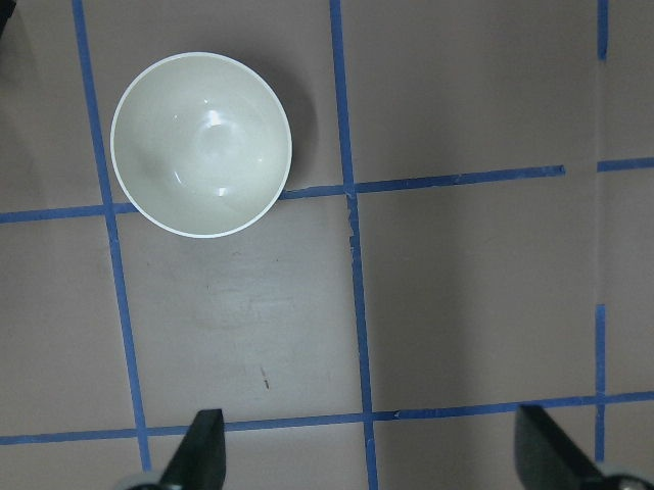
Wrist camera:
<question>Please tell me the depth of the spot at pixel (608, 207) as seen from the camera.</question>
<answer>46 cm</answer>
<question>Estimate depth: the spot at pixel (560, 170).</question>
<answer>46 cm</answer>
<question>In terms of depth, which comes first from the camera: the spot at pixel (178, 459) or the spot at pixel (138, 203)?</question>
<answer>The spot at pixel (178, 459)</answer>
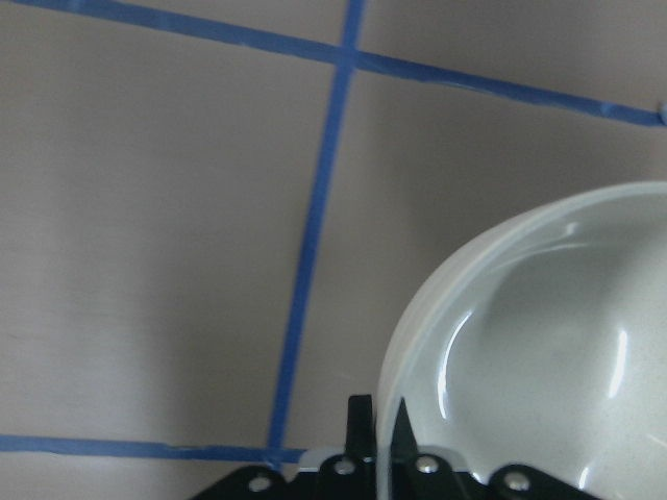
<question>Please tell me the depth of the spot at pixel (535, 382) as seen from the camera.</question>
<answer>21 cm</answer>
<question>Estimate depth: the spot at pixel (611, 191).</question>
<answer>18 cm</answer>
<question>In terms of depth, which comes first from the camera: the spot at pixel (159, 279) or the spot at pixel (484, 388)?</question>
<answer>The spot at pixel (484, 388)</answer>
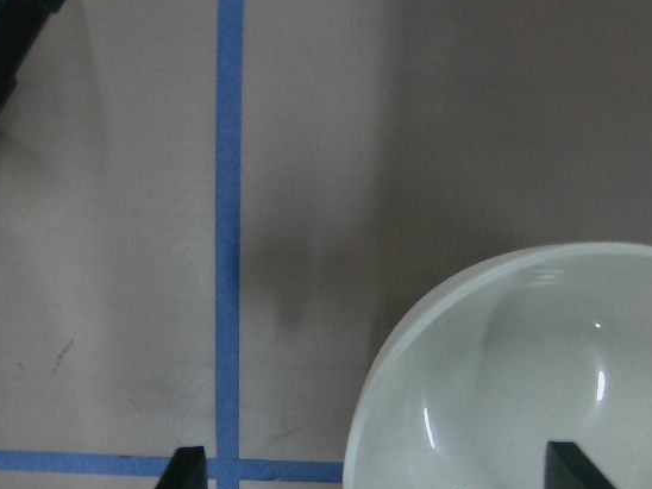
<question>Please tell me the depth of the spot at pixel (572, 326) as seen from the camera.</question>
<answer>23 cm</answer>
<question>Estimate depth: the spot at pixel (183, 93).</question>
<answer>21 cm</answer>
